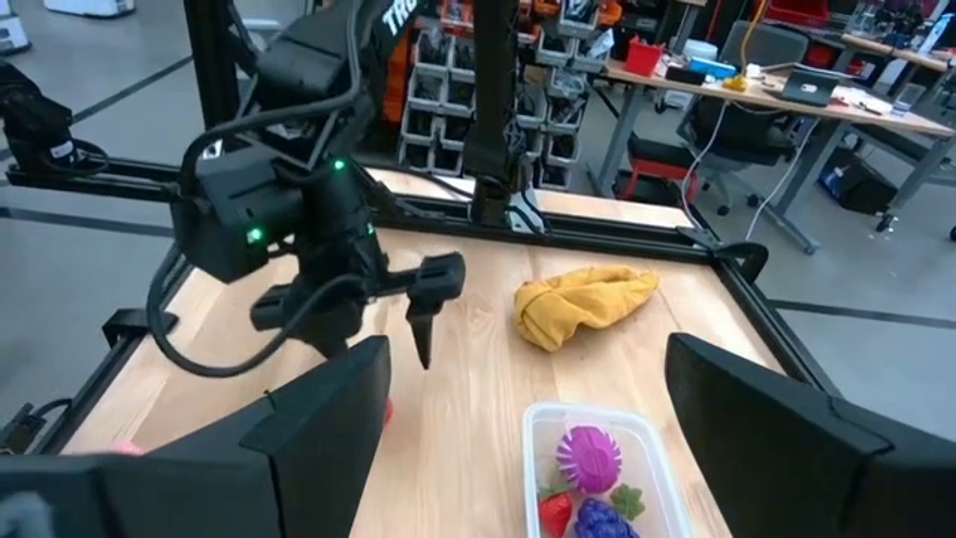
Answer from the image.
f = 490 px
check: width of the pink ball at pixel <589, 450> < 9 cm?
yep
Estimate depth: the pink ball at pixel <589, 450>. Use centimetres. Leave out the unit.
40.3
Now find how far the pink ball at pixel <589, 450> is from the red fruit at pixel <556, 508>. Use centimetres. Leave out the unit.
5.6
